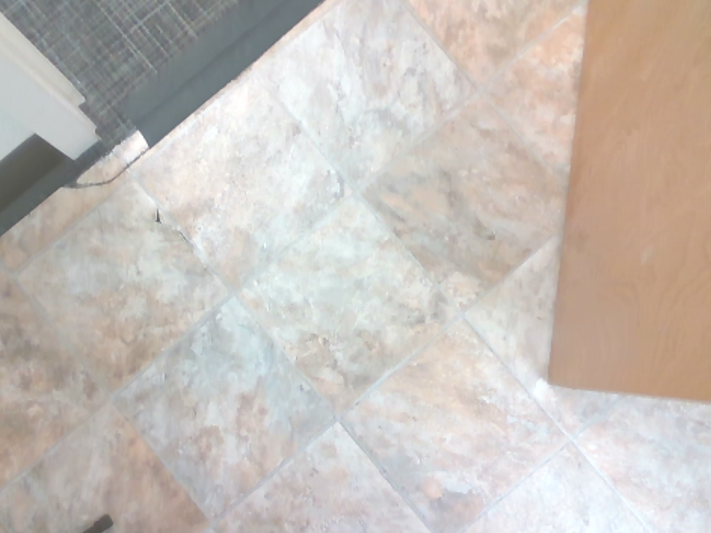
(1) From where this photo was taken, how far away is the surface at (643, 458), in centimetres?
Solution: 113.2 cm
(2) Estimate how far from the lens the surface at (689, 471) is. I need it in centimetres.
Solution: 113.2 cm
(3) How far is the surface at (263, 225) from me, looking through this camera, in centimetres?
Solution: 115.6 cm
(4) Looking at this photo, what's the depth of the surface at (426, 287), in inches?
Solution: 45.3 in
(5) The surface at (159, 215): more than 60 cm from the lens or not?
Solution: yes
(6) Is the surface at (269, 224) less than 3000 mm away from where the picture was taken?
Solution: yes
